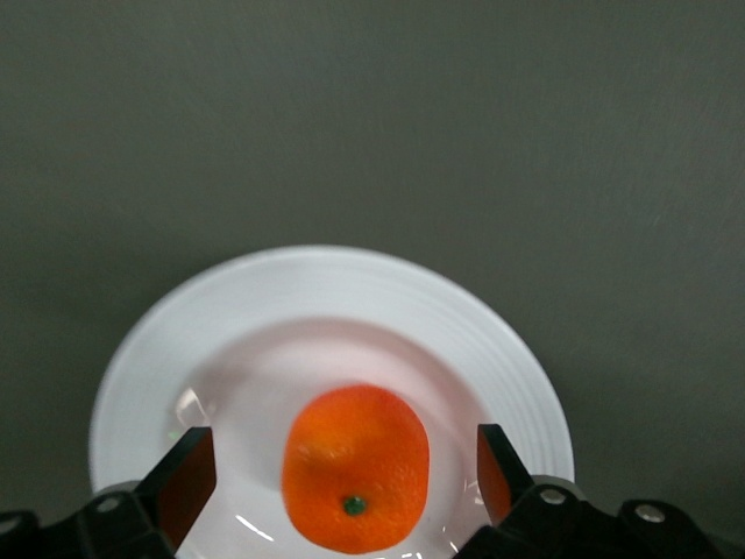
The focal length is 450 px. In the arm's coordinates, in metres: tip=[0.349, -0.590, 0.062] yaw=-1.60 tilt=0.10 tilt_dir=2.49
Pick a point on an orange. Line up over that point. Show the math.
Orange: pixel (354, 466)
Going straight down, the gripper lands at: (349, 445)
Offset right in the image ≈ 0.002 m
Offset up in the image ≈ -0.006 m
Image right, in the arm's axes = (cos(yaw), sin(yaw)) = (cos(-1.60), sin(-1.60)) = (-0.029, -1.000)
Image up, in the arm's axes = (-sin(yaw), cos(yaw)) = (1.000, -0.029)
Move = offset right × image right + offset up × image up = 0.002 × (-0.029, -1.000) + (-0.006) × (1.000, -0.029) = (-0.006, -0.002) m
Target = tip + move = (0.349, -0.590) + (-0.006, -0.002) = (0.343, -0.592) m
Length of the move = √((-0.006)² + (-0.002)²) = 0.006 m
Lined up before moving (within 0.02 m)? 0.006 < 0.02, so yes
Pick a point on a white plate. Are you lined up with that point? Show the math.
White plate: pixel (325, 280)
Going straight down, the gripper lands at: (349, 445)
Offset right in the image ≈ -0.013 m
Offset up in the image ≈ 0.059 m
Image right, in the arm's axes = (cos(yaw), sin(yaw)) = (cos(-1.60), sin(-1.60)) = (-0.029, -1.000)
Image up, in the arm's axes = (-sin(yaw), cos(yaw)) = (1.000, -0.029)
Move = offset right × image right + offset up × image up = -0.013 × (-0.029, -1.000) + 0.059 × (1.000, -0.029) = (0.059, 0.011) m
Target = tip + move = (0.349, -0.590) + (0.059, 0.011) = (0.408, -0.579) m
Length of the move = √(0.059² + 0.011²) = 0.060 m
Lined up (within 0.02 m)? 0.060 ≥ 0.02, so no
